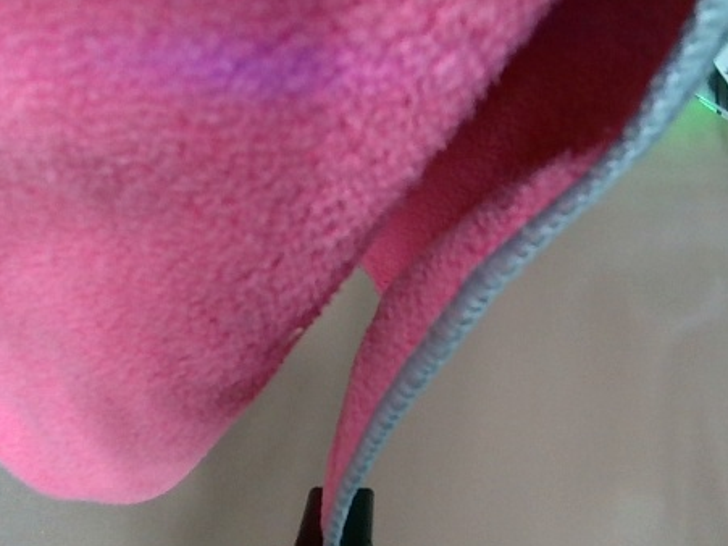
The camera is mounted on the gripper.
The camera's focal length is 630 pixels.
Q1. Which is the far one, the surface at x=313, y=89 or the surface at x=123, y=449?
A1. surface at x=123, y=449

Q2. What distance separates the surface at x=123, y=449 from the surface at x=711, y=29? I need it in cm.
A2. 17.1

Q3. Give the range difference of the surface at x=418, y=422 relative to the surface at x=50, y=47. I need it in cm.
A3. 38.3

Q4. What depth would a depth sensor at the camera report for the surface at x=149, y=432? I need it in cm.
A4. 16.6

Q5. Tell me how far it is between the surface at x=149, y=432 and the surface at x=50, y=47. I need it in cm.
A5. 11.1

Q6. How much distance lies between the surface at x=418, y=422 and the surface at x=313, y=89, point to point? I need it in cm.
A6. 41.2

